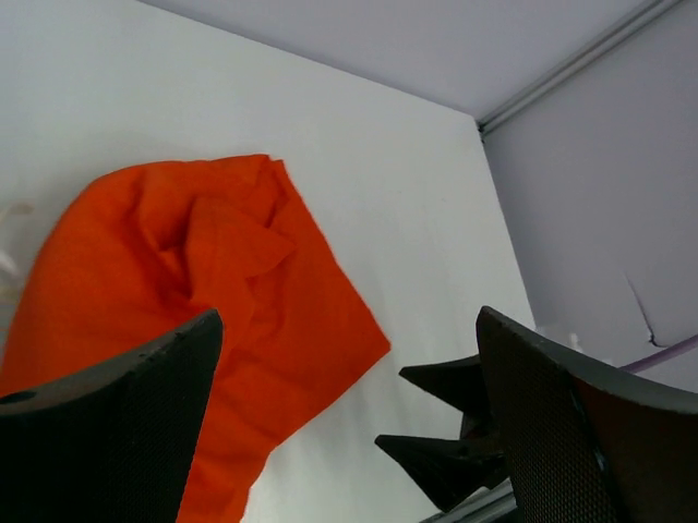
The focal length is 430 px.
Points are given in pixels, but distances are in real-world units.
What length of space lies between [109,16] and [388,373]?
56.2 centimetres

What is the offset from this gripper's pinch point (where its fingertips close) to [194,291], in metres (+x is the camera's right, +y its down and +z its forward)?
(-0.142, 0.009, 0.236)

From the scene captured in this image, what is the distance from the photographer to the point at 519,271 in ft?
2.989

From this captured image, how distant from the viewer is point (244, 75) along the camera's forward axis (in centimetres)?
58.7

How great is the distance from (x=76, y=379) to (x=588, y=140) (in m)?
0.920

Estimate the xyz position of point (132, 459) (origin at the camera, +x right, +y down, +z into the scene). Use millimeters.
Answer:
(-46, 41, 87)

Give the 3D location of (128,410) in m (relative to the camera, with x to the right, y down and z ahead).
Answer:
(-0.045, 0.030, 0.085)

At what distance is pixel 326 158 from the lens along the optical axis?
62.6 cm

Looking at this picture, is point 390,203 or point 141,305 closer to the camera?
point 141,305

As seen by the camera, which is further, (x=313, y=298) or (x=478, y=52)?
(x=478, y=52)

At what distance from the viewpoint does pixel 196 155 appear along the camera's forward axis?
1.660ft

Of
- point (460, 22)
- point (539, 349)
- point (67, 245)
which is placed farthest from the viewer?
point (460, 22)

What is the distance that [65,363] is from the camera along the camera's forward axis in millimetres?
316

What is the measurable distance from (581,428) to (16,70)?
1.825ft

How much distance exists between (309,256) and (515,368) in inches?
17.31

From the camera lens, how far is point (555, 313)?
2.783 feet

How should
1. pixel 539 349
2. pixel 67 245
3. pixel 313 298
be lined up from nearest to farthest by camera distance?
1. pixel 539 349
2. pixel 67 245
3. pixel 313 298

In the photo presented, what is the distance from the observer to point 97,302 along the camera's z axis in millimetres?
349

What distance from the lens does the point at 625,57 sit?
75.0 cm

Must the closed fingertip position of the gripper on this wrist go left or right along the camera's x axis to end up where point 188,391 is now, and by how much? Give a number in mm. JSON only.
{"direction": "left", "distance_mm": 43}

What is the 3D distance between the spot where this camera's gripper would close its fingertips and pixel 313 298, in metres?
0.376

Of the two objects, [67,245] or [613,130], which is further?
[613,130]

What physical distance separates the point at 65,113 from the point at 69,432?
1.569 ft

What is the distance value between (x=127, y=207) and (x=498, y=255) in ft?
2.110

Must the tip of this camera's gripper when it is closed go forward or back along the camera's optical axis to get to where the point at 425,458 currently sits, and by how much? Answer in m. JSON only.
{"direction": "forward", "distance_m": 0.184}

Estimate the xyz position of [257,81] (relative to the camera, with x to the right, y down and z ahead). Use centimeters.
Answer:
(-13.4, -25.8, 59.7)

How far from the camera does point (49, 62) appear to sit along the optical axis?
1.439 ft
